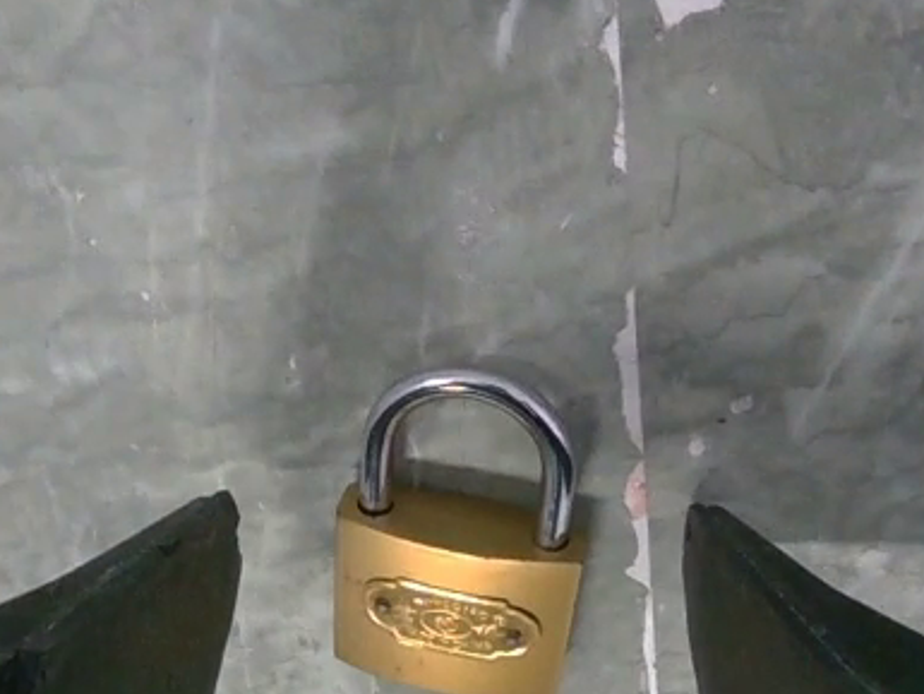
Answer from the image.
**Which of the silvery steel shackle or the brass padlock has the larger y coordinate if y increases upward in the image? Return JSON.**
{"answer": "the silvery steel shackle"}

**A caption banner slides in from one edge of the photo. From which edge, top or bottom, must it come to cover the silvery steel shackle before the brass padlock? Return JSON.**
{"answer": "top"}

